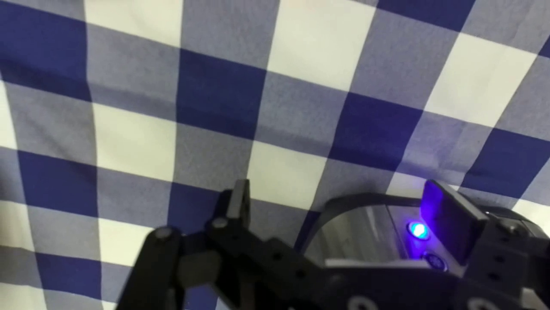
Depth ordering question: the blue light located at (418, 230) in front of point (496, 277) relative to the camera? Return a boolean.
False
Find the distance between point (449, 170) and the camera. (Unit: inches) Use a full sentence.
The distance from the camera to point (449, 170) is 7.7 inches.
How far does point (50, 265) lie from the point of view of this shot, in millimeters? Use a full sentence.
The distance from the camera to point (50, 265) is 230 millimeters.
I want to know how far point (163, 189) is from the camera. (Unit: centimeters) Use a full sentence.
In camera coordinates, point (163, 189) has a depth of 19.9 centimeters.
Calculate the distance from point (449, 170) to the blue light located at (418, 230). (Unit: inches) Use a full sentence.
The actual distance between point (449, 170) and the blue light located at (418, 230) is close to 2.3 inches.
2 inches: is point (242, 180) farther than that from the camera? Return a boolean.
True
